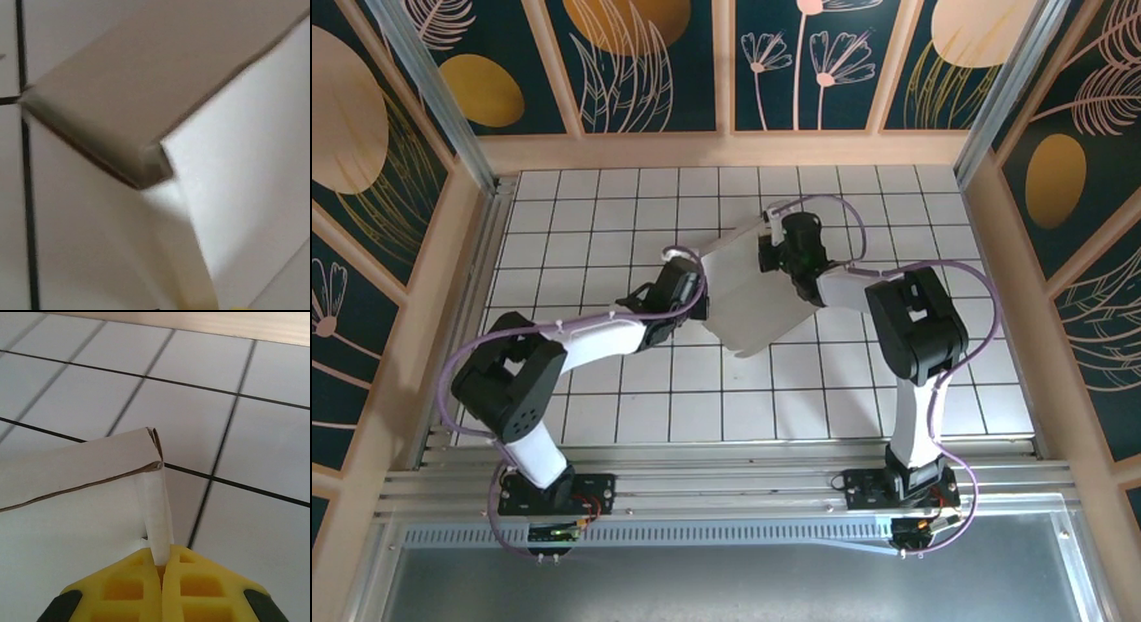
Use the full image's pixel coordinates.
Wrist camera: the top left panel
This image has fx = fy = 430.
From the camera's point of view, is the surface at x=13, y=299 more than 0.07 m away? yep
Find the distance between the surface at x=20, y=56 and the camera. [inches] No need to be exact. I'd estimate 8 in.
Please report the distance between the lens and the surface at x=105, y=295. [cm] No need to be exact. About 16 cm from the camera.
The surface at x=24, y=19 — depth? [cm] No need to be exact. I'd estimate 22 cm.
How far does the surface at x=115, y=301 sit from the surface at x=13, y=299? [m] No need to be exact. 0.04 m or so.
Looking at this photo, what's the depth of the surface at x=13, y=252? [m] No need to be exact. Depth: 0.17 m.
